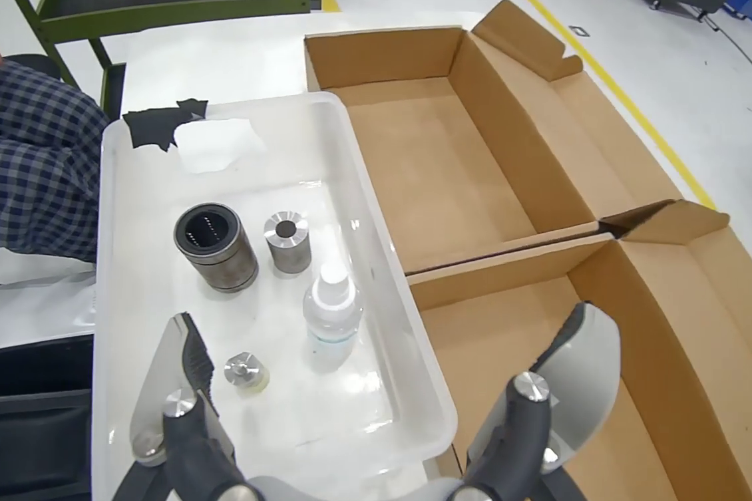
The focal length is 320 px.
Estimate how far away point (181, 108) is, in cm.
25.2
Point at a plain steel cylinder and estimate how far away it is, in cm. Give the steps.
Pixel: (287, 240)
Opposite edges: (283, 212), (291, 273)
Size in the image = √((291 − 283)² + (273 − 212)²) = 62 px
Actual size ≈ 5.8 cm
Distance from the camera = focal length × actual size / size in the image = 320 × 5.8 / 62 = 29.9 cm
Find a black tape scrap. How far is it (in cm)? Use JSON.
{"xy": [160, 124], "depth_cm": 25.8}
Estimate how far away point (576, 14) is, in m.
1.964
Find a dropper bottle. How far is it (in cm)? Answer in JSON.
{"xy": [333, 314], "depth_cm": 19.3}
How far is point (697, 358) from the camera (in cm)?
24.9
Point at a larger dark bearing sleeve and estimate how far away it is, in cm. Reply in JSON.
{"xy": [217, 247], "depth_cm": 24.3}
